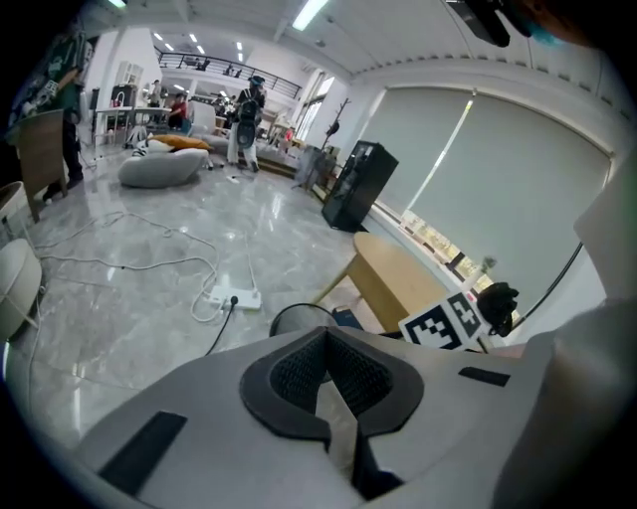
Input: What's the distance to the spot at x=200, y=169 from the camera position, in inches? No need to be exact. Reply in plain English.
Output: Measured from the camera, the spot at x=200, y=169 is 59 inches away.
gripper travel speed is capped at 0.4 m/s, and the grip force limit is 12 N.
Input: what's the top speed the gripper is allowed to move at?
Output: the gripper can move at up to 0.4 m/s.
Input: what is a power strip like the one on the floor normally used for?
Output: it's used to plug several electrical devices into one outlet.
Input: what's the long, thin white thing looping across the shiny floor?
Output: an electrical cable
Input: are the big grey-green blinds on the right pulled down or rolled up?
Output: the blinds are pulled down.
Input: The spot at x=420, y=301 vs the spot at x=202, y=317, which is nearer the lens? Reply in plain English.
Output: Between the spot at x=202, y=317 and the spot at x=420, y=301, the nearer to the camera turns out to be the spot at x=420, y=301.
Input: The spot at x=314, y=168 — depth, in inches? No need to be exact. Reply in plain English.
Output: Looking through the camera, the spot at x=314, y=168 is about 92 inches away.
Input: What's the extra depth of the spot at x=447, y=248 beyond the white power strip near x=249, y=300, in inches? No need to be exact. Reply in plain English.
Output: Relative to the camera, the spot at x=447, y=248 is deeper than the white power strip near x=249, y=300 by 31 inches.
